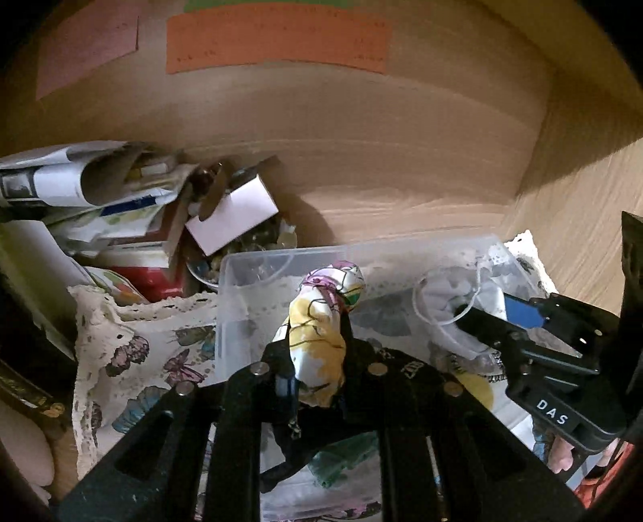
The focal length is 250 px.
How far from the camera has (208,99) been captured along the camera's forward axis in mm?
171

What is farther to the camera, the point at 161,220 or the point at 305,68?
the point at 305,68

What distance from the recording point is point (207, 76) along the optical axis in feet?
0.51

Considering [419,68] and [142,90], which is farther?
[419,68]

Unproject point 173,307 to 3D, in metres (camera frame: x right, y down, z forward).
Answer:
(-0.119, 0.038, 0.171)

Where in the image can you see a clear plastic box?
[229,277]

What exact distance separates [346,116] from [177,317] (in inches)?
9.49

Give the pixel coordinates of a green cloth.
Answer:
(342, 462)

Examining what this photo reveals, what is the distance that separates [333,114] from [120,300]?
9.93 inches

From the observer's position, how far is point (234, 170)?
0.19 m

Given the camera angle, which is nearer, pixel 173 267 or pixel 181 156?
pixel 173 267

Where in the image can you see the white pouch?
(446, 293)

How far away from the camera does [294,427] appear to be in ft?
0.28

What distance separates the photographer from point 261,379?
0.07 metres

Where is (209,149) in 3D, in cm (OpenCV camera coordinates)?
(-10.9, -10.7, 20.5)

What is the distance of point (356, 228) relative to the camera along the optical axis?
1.067 ft

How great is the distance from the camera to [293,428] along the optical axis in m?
0.09

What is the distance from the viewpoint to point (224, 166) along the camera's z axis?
18.2 cm

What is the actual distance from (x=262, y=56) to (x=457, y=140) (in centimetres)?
25.0

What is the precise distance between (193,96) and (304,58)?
10.4 centimetres

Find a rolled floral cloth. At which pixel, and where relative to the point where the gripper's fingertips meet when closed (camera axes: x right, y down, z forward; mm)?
[322, 349], offset (0, -2, -43)
